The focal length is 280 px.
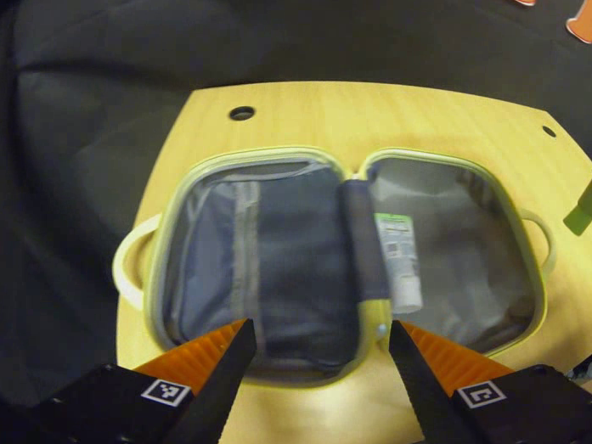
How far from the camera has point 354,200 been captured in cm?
30.8

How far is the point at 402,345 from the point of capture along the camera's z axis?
11.8 cm

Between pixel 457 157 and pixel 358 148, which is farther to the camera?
pixel 358 148

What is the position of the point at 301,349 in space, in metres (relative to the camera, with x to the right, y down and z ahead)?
(0.003, 0.142, 0.241)

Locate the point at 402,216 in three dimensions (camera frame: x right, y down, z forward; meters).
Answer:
(0.152, -0.008, 0.369)

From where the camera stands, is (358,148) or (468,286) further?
(358,148)

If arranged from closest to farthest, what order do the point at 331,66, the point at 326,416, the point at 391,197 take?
the point at 326,416
the point at 391,197
the point at 331,66

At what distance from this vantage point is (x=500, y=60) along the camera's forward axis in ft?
1.328

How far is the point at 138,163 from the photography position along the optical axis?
2.183 ft

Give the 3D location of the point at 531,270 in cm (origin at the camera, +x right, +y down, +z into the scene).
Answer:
(28.3, 7.2, 23.5)

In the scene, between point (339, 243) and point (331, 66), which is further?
point (331, 66)

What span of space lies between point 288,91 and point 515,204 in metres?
0.565

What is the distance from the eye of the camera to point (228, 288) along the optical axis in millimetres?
286

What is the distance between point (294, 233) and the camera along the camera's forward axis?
32.3cm

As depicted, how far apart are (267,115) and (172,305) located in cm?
44.0

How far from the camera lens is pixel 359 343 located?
225 millimetres

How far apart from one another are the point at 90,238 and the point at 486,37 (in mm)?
1239

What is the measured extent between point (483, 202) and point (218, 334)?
1.324 feet

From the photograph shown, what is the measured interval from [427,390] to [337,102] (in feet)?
1.970

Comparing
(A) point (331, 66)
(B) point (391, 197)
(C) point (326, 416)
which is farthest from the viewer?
(A) point (331, 66)

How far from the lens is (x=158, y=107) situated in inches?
22.90

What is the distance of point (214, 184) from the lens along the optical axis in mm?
359

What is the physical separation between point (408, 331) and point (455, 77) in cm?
69.8
